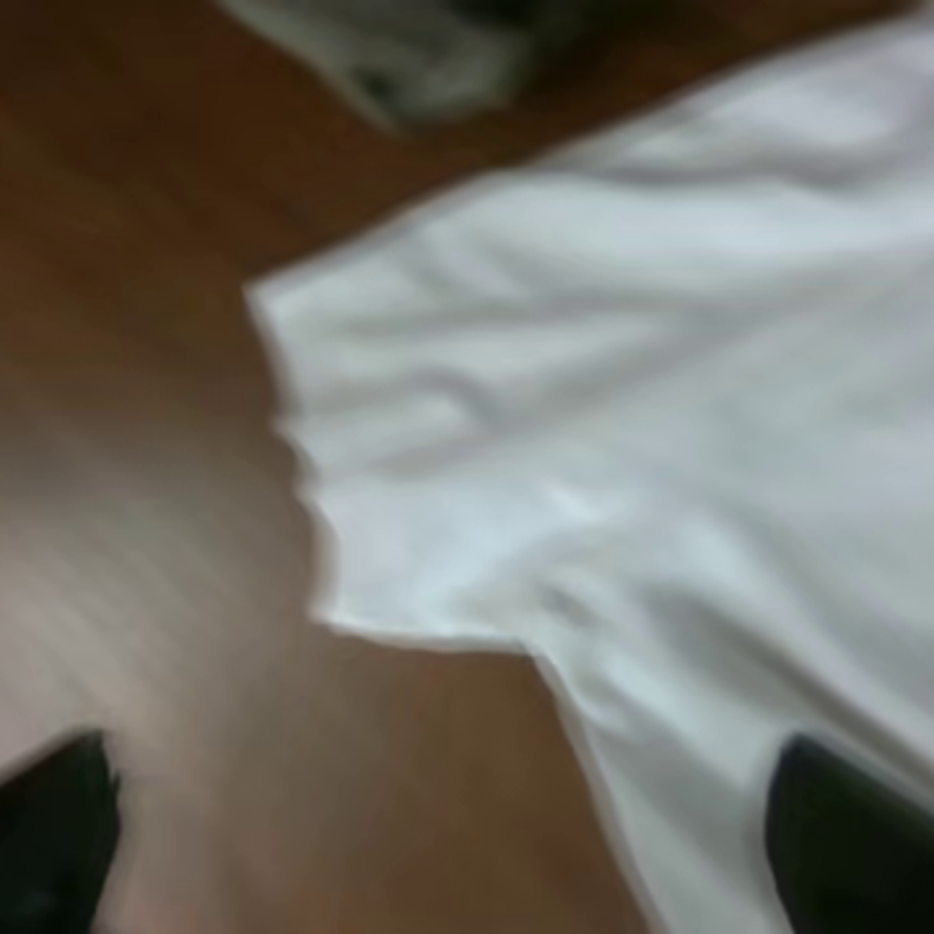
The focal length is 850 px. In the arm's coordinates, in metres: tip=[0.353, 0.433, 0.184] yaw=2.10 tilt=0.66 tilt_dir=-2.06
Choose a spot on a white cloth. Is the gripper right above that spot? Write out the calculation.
White cloth: pixel (779, 393)
Where the gripper would land: (667, 638)
Gap right in the image ≈ 0.037 m
Gap up in the image ≈ 0.077 m
Image right, in the arm's axes = (cos(yaw), sin(yaw)) = (cos(2.10), sin(2.10)) = (-0.505, 0.863)
Image up, in the arm's axes = (-sin(yaw), cos(yaw)) = (-0.863, -0.505)
Move = gap right · image right + gap up · image up = 0.037 · (-0.505, 0.863) + 0.077 · (-0.863, -0.505) = (-0.085, -0.007) m
Target = tip + move = (0.353, 0.433) + (-0.085, -0.007) = (0.268, 0.426) m
Length of the move = √((-0.085)² + (-0.007)²) = 0.085 m
Lined up (within 0.02 m)? 0.085 ≥ 0.02, so no
